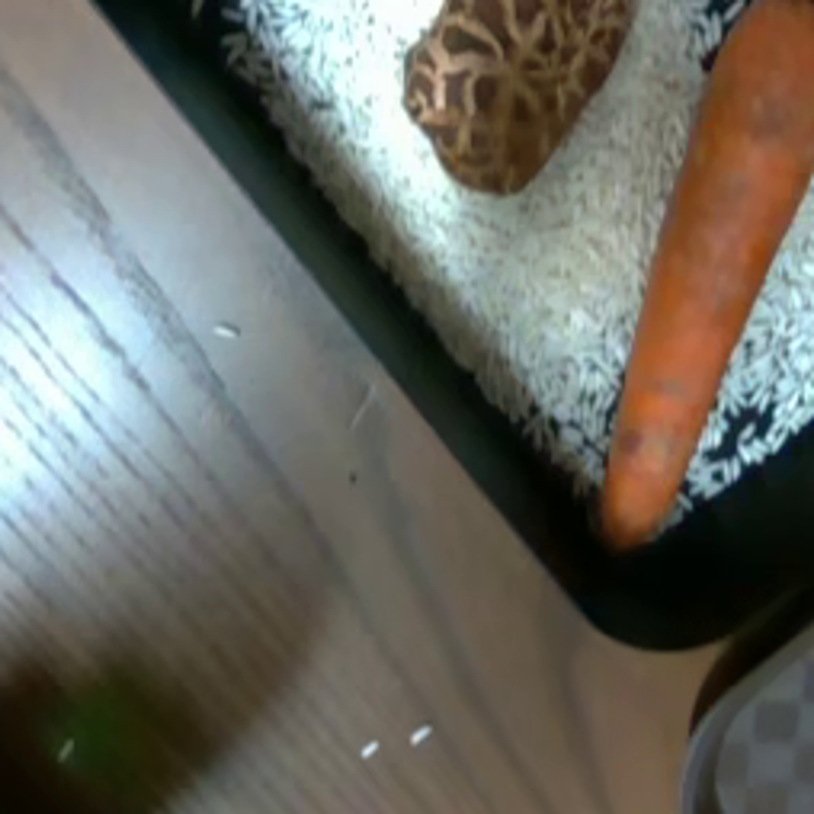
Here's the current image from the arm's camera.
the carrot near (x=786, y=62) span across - 24 mm
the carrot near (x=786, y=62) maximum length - 135 mm
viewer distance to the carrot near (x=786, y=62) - 220 mm
